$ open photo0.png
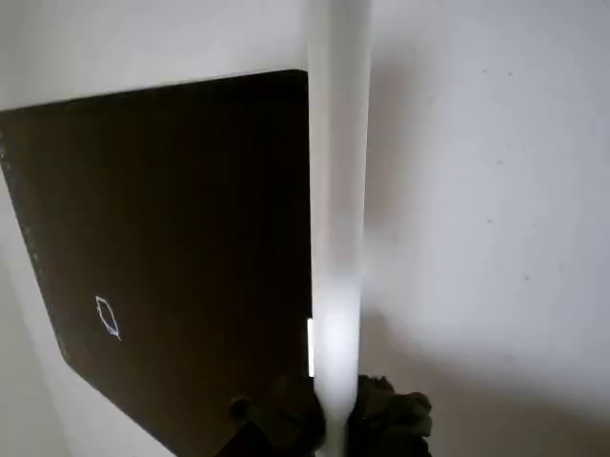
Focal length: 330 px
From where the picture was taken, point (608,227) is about 97mm away.
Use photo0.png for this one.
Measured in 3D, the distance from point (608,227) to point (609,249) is 7mm.
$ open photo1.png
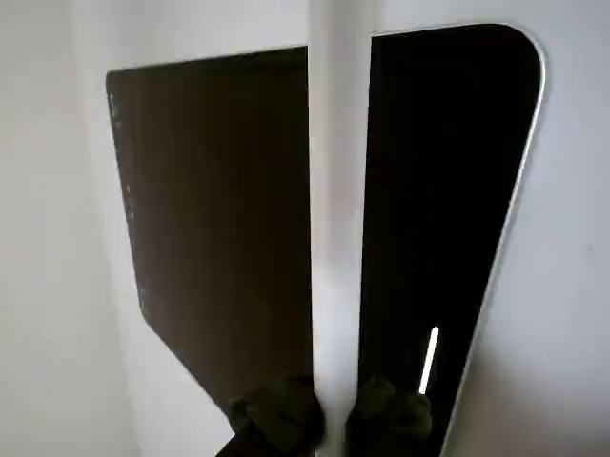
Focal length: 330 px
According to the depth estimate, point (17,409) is 460mm from the camera.
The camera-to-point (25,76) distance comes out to 369mm.
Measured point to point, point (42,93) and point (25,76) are 23mm apart.
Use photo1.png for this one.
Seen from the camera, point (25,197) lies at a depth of 401mm.
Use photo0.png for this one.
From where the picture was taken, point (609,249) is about 98mm away.
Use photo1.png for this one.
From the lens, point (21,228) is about 408mm away.
